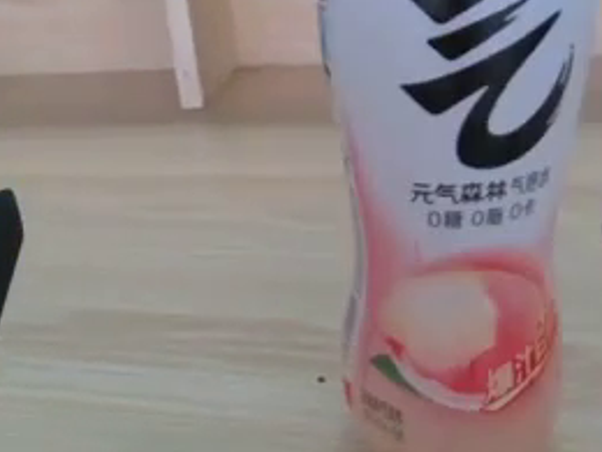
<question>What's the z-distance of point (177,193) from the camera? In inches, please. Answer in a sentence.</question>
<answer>Looking through the camera, point (177,193) is about 17.2 inches away.</answer>
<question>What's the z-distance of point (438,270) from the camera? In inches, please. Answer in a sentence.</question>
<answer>Looking through the camera, point (438,270) is about 7.7 inches away.</answer>
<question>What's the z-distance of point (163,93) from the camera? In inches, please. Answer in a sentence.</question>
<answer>Looking through the camera, point (163,93) is about 23.9 inches away.</answer>
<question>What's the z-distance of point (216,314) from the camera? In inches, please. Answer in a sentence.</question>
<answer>Looking through the camera, point (216,314) is about 12.7 inches away.</answer>
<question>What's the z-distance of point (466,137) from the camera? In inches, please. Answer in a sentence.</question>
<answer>Looking through the camera, point (466,137) is about 6.9 inches away.</answer>
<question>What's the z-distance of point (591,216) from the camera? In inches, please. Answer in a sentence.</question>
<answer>Looking through the camera, point (591,216) is about 14.5 inches away.</answer>
